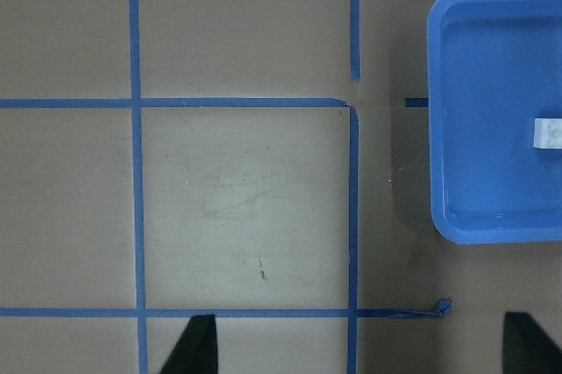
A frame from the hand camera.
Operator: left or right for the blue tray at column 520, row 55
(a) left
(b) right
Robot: b
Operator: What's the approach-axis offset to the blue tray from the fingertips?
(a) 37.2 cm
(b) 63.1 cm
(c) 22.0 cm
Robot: a
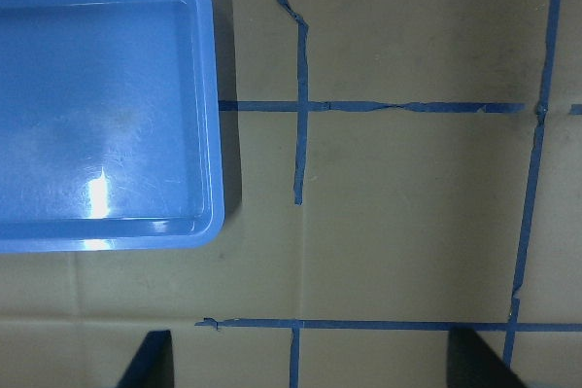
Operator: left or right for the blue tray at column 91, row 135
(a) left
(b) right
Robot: a
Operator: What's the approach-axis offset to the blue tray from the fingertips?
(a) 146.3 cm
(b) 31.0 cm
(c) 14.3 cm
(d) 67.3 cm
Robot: b
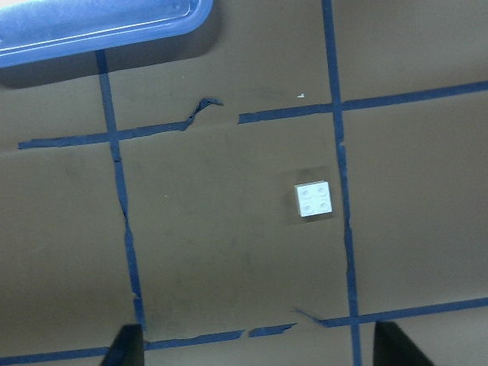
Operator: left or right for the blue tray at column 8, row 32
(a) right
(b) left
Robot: b
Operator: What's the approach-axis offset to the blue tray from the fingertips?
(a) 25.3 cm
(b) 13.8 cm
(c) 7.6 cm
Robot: a
